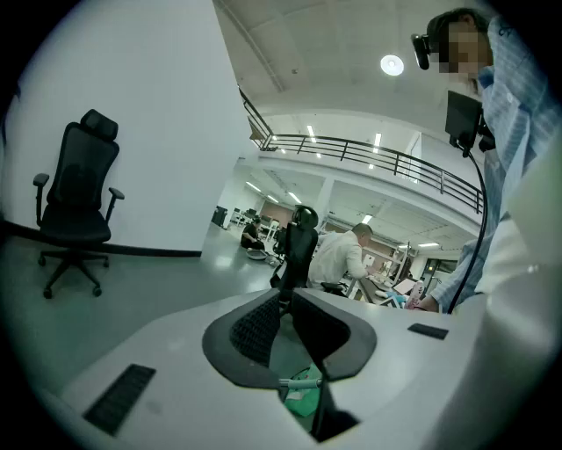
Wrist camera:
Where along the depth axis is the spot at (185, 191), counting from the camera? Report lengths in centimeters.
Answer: About 135.2 cm.
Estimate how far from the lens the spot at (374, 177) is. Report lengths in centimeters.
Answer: About 265.1 cm.
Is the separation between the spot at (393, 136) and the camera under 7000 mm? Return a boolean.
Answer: True
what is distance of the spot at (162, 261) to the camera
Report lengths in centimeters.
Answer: About 126.0 cm.
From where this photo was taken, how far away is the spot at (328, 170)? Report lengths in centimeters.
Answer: About 310.6 cm.
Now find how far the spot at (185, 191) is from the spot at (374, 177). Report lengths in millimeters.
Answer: About 3613 mm.
